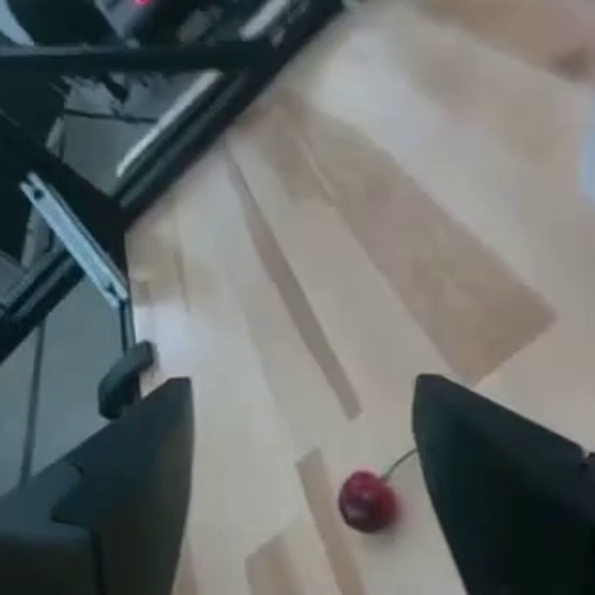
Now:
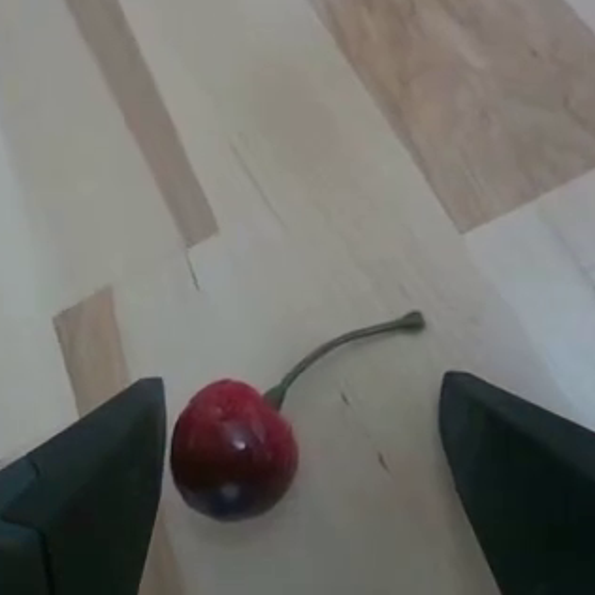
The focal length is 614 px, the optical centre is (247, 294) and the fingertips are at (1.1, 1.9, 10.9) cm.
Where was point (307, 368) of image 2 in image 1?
[400, 466]
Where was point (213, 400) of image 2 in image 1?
[355, 477]
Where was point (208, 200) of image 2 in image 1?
[357, 394]
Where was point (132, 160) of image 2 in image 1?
[323, 387]
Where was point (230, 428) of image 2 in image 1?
[360, 488]
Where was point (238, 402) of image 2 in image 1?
[365, 478]
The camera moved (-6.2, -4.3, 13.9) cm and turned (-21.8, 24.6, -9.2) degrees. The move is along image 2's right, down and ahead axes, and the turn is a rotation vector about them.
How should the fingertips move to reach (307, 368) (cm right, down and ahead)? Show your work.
Match in image 1: (400, 466)
Lens distortion: small
With the camera's turn undone = (400, 466) rotated by (21.8, -24.6, 9.2) degrees = (120, 225)
Parallax in x = 120 - 307 = -187 px
Pixels from centre = 120 - 247 = -127 px
Depth = (focal length * move right - pixels from centre * move ahead) / parallax = (614 * (-6.2) - (-127) * 13.9) / (-187) = (-3806.8 - (-1765.3)) / (-187) = -2041.5 / (-187) = 10.9 cm
Right of the camera = (x - centre x) * depth / focal length = (307 - 247) * 10.9 / 614 = 1.1 cm
Down from the camera = (y - centre y) * depth / focal length = (368 - 294) * 10.9 / 614 = 1.3 cm
Offset = (right, down, depth) - fingertips = (1.1, 1.3, 10.9) - (1.1, 1.9, 10.9) = (0.0, -0.6, 0.0) cm
Between the fingers? yes
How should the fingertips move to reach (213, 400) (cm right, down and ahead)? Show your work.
Match in image 1: (355, 477)
Lens distortion: small
With the camera's turn undone = (355, 477) rotated by (21.8, -24.6, 9.2) degrees = (74, 230)
Parallax in y = 230 - 400 = -170 px
Pixels from centre = 230 - 294 = -64 px
Depth = (focal length * move down - pixels from centre * move ahead) / parallax = (614 * (-4.3) - (-64) * 13.9) / (-170) = (-2640.2 - (-889.6)) / (-170) = -1750.6 / (-170) = 10.3 cm
Right of the camera = (x - centre x) * depth / focal length = (213 - 247) * 10.3 / 614 = -0.6 cm
Down from the camera = (y - centre y) * depth / focal length = (400 - 294) * 10.3 / 614 = 1.8 cm
Offset = (right, down, depth) - fingertips = (-0.6, 1.8, 10.3) - (1.1, 1.9, 10.9) = (-1.7, -0.1, -0.6) cm
Between the fingers? yes
